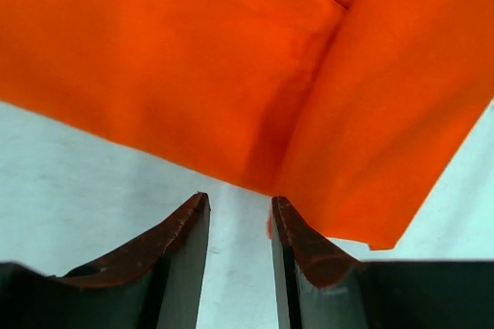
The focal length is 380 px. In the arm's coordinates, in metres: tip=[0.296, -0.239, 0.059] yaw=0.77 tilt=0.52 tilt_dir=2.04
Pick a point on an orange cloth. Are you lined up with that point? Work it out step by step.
Orange cloth: at (193, 43)
Where the gripper would land: (227, 160)
Error right in the image: about -0.014 m
Error up in the image: about 0.058 m
Image right, in the arm's axes = (cos(yaw), sin(yaw)) = (cos(0.77), sin(0.77)) = (0.718, 0.696)
Image up, in the arm's axes = (-sin(yaw), cos(yaw)) = (-0.696, 0.718)
Move = error right * image right + error up * image up = -0.014 * (0.718, 0.696) + 0.058 * (-0.696, 0.718) = (-0.050, 0.032) m
New position = tip + move = (0.296, -0.239) + (-0.050, 0.032) = (0.246, -0.207) m
Distance to move = sqrt((-0.050)^2 + 0.032^2) = 0.059 m
Lined up (within 0.02 m)? 0.059 >= 0.02, so no
